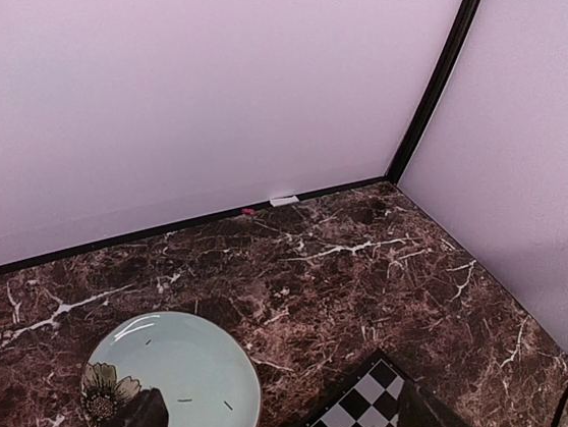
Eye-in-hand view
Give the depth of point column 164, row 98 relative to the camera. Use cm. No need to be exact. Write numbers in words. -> Forty-two centimetres.
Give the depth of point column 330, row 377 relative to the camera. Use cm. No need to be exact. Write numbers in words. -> Forty-one centimetres.
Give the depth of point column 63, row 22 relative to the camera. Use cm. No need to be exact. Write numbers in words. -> Twenty-eight centimetres.
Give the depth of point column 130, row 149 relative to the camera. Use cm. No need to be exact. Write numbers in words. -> Forty-four centimetres.
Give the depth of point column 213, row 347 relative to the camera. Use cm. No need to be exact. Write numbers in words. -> Thirty-nine centimetres.
